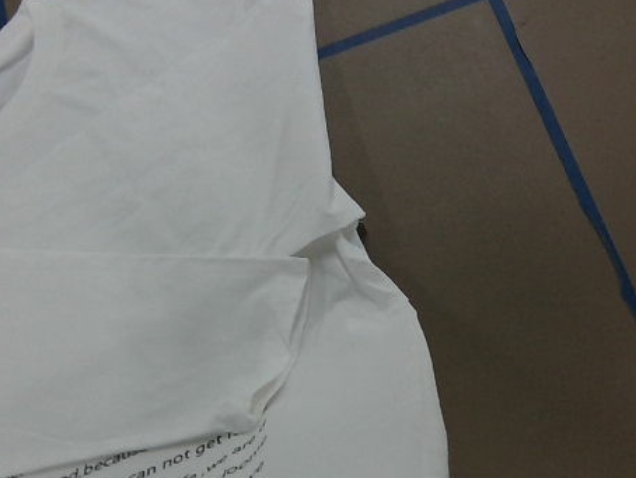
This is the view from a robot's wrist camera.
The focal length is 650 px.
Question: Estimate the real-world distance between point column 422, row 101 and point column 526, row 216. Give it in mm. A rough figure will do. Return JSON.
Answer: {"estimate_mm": 118}

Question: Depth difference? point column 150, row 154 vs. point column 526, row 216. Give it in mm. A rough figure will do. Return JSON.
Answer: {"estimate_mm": 78}

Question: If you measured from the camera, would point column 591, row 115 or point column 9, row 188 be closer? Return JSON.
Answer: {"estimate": "point column 591, row 115"}

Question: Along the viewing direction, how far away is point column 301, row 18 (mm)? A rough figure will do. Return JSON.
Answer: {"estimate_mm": 517}

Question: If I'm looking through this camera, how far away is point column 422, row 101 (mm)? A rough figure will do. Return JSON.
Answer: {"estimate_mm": 486}

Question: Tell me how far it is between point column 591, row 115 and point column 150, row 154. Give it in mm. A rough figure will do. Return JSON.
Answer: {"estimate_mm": 331}

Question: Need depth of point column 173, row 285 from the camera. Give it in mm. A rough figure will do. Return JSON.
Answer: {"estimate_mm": 479}

